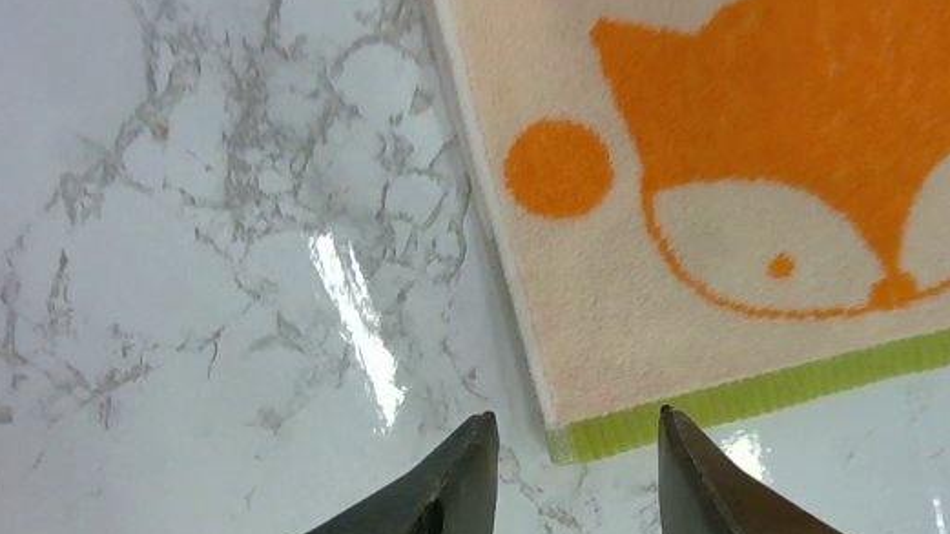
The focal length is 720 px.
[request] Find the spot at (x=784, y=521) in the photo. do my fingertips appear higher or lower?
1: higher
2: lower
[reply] 1: higher
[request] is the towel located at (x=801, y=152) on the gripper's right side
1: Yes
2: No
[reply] 1: Yes
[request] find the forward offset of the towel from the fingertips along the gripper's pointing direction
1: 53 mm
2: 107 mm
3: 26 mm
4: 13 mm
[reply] 2: 107 mm
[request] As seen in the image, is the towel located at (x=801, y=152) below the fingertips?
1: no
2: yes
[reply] 1: no
